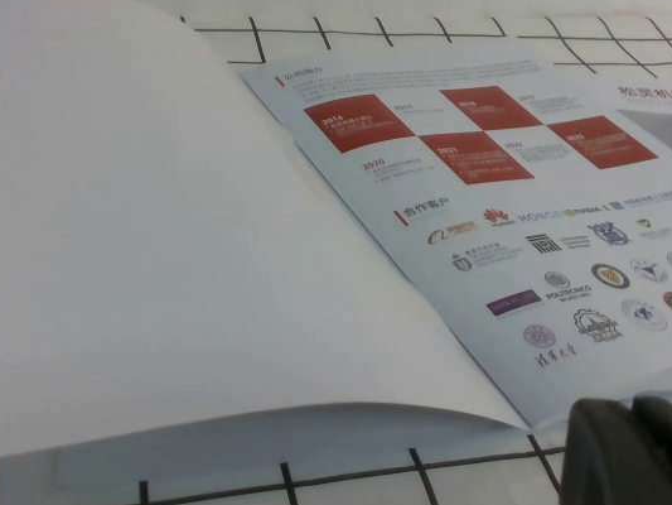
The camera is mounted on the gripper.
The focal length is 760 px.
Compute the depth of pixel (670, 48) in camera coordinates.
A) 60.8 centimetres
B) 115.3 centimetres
A
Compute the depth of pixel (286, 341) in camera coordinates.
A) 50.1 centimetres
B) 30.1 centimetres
B
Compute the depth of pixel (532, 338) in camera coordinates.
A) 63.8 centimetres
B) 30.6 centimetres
B
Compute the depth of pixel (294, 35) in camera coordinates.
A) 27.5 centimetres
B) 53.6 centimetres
B
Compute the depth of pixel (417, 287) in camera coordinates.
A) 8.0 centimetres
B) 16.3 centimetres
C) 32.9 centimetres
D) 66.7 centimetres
C
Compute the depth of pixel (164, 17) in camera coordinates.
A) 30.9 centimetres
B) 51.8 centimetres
B
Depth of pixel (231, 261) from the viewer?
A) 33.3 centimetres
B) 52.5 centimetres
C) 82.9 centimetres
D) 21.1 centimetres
A
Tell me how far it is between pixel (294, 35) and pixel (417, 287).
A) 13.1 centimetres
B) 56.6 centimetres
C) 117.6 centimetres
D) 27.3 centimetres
D
